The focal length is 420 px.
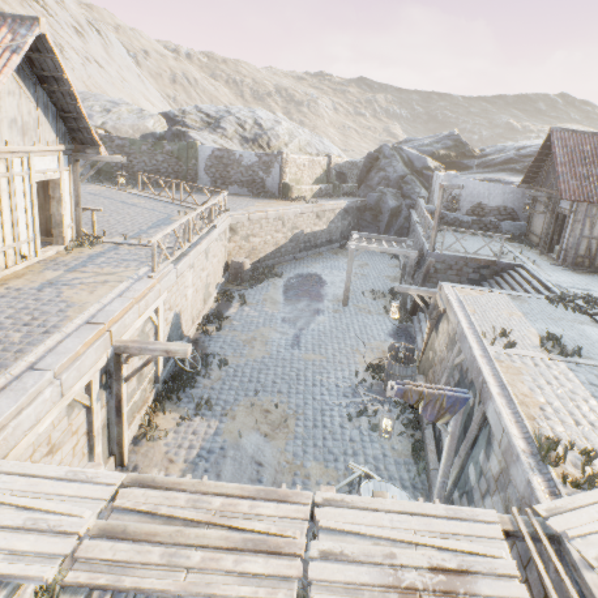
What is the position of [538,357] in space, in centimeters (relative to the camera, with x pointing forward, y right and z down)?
(902, 540, 129)

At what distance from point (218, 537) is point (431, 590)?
2.05 m

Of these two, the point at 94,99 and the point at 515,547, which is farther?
the point at 94,99

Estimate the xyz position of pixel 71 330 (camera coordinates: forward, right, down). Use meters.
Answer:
(8.72, -4.34, 0.56)

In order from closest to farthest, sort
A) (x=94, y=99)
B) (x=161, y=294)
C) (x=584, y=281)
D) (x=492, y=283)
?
(x=161, y=294)
(x=584, y=281)
(x=492, y=283)
(x=94, y=99)

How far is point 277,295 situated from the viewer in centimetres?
2060

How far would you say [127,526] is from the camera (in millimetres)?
4497

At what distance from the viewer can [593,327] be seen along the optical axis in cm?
1105

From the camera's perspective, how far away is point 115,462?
1004 cm

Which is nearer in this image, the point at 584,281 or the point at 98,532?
the point at 98,532

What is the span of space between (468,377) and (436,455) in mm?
2160

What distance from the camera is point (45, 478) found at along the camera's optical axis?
5.05 meters

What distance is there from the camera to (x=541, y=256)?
18989 millimetres

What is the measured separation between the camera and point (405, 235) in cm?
3048

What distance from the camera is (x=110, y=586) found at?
3985 mm

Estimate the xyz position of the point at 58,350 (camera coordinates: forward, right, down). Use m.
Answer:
(7.78, -4.06, 0.83)

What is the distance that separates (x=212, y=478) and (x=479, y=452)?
5.74m

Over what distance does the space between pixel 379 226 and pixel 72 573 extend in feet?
96.7

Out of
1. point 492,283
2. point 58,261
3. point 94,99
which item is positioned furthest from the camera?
point 94,99

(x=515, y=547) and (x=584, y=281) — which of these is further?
(x=584, y=281)

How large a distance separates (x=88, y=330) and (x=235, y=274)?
13343 millimetres

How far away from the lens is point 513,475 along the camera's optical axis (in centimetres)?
605

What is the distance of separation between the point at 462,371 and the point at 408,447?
8.52 feet
